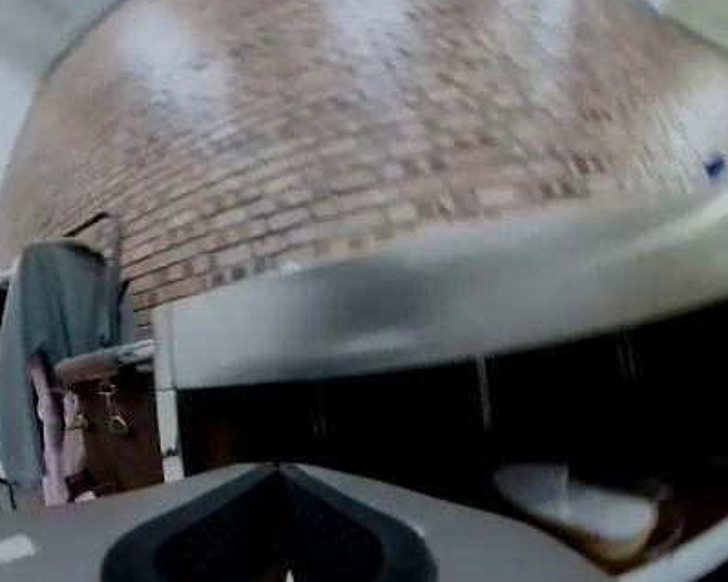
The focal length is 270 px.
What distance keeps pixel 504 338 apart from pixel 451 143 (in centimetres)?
76.3

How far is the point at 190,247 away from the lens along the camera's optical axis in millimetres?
743

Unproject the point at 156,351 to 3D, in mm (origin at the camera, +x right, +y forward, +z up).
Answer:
(-182, 194, -51)

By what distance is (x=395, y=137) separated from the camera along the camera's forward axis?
30.53 inches

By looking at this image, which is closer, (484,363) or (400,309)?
(400,309)

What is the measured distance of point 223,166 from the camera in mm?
797

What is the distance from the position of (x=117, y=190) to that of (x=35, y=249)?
687mm

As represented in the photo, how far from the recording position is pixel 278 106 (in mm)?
834

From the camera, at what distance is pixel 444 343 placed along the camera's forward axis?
166 millimetres

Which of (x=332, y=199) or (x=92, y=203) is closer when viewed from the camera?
(x=332, y=199)

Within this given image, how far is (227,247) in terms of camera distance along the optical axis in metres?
0.73

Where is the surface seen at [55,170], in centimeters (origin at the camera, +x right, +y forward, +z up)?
(-176.5, 95.1, 83.7)

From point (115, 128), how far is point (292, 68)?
3.128ft

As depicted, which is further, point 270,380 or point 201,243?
point 201,243

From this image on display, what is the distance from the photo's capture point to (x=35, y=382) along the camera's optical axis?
27.0cm

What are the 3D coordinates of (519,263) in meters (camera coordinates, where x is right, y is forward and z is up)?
(0.095, 0.169, 0.018)

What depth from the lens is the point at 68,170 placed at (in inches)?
36.40

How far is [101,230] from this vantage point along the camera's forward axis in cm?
79.6

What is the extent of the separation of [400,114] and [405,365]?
855mm

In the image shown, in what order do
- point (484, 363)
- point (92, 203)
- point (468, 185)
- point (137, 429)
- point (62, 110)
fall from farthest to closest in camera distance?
point (62, 110)
point (92, 203)
point (468, 185)
point (484, 363)
point (137, 429)

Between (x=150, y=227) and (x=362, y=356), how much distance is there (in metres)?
0.99

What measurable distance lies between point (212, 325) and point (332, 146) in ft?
2.44

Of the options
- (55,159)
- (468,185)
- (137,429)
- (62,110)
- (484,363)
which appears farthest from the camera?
(62,110)
